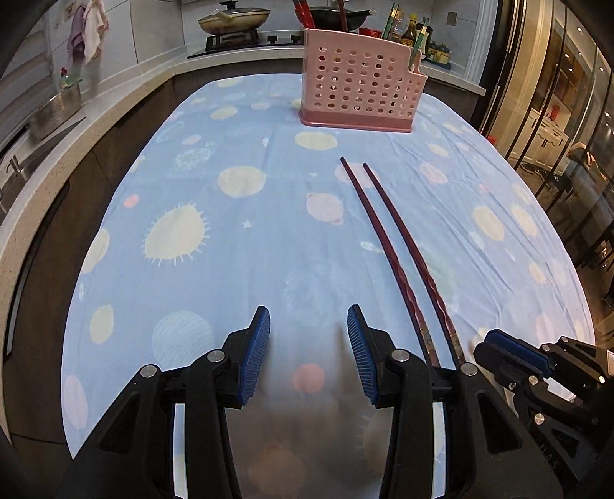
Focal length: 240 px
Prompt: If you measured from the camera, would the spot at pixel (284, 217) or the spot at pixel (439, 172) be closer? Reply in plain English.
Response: The spot at pixel (284, 217) is nearer the lens.

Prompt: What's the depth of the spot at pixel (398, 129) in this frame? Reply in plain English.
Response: I'd say 32.0 cm.

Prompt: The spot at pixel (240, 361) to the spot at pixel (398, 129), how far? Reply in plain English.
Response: It comes to 37.4 cm.

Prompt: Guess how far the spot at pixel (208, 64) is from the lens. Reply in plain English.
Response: Approximately 56.4 cm.

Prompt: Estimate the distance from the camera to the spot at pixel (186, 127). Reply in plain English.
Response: 30.2 cm.

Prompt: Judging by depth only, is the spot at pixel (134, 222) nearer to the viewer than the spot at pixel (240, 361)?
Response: no

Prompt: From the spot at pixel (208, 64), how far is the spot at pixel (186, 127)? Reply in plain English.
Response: ~52.4 cm

